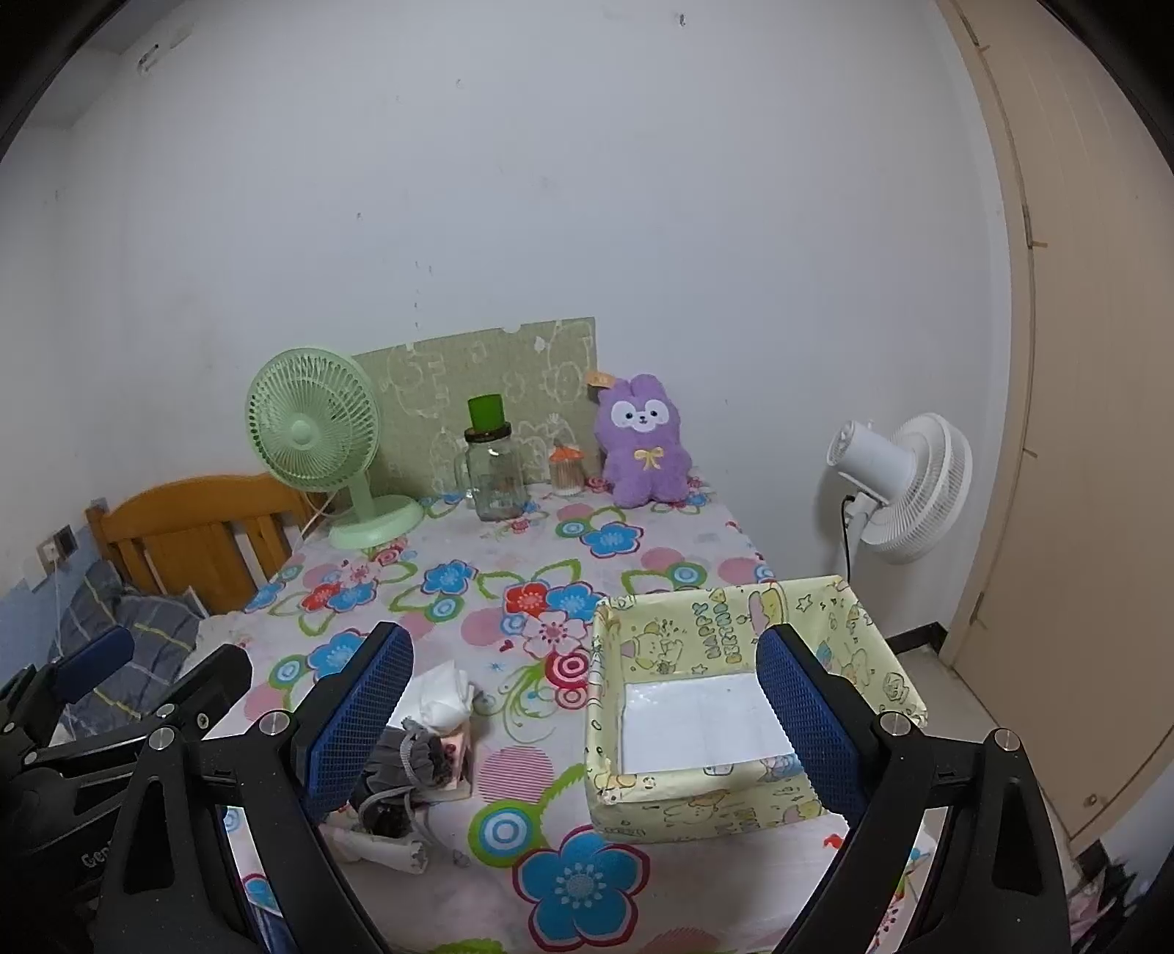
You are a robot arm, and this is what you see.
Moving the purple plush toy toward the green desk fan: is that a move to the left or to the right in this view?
left
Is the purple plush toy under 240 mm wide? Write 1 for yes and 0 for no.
1
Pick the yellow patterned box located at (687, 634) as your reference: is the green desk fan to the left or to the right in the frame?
left
